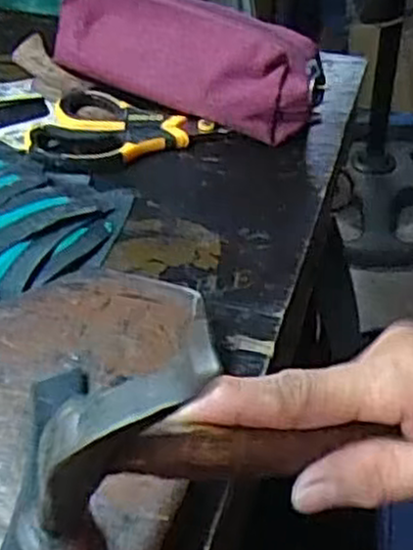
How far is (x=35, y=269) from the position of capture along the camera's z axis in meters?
0.432

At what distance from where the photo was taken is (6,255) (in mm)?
430

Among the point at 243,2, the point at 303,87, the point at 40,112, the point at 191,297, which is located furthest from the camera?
the point at 243,2

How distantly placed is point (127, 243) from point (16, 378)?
123mm

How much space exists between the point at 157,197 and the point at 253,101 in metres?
0.095

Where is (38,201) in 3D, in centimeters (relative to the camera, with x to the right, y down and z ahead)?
(-10.1, -4.5, 46.9)

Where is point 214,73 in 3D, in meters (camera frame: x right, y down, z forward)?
(0.006, -0.139, 0.522)

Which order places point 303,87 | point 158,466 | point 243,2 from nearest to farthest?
point 158,466 → point 303,87 → point 243,2

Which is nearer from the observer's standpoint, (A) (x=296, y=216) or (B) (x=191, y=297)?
(B) (x=191, y=297)

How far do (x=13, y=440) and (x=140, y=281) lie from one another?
10.6cm

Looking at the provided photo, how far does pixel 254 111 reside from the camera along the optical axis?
0.518 metres

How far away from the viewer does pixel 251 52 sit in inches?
20.01

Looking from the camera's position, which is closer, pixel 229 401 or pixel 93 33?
pixel 229 401

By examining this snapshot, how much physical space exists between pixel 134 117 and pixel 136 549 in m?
0.321

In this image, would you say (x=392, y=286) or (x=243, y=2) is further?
(x=243, y=2)

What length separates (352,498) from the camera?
11.09 inches

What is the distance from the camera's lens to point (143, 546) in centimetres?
30.2

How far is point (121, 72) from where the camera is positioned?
57.3 centimetres

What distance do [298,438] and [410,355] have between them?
0.165 ft

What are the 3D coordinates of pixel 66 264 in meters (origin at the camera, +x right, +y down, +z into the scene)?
(-0.079, -0.006, 0.438)

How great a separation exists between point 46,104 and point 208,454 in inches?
15.01

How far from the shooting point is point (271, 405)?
0.275 m

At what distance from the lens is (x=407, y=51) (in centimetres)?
170.2
